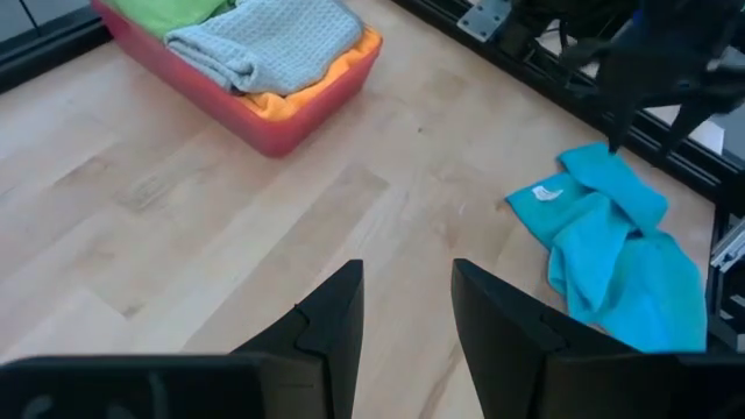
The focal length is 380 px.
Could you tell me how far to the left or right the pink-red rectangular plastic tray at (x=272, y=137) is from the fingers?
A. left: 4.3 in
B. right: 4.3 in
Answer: A
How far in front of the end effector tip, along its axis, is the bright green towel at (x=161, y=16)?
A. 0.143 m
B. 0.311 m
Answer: B
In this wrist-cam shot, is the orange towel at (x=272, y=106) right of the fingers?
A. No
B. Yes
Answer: A
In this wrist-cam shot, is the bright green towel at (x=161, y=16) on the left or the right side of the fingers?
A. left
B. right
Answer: A
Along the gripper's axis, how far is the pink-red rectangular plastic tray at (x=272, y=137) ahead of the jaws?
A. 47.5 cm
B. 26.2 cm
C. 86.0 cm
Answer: B
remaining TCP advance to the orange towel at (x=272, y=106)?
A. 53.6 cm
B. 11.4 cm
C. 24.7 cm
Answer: C
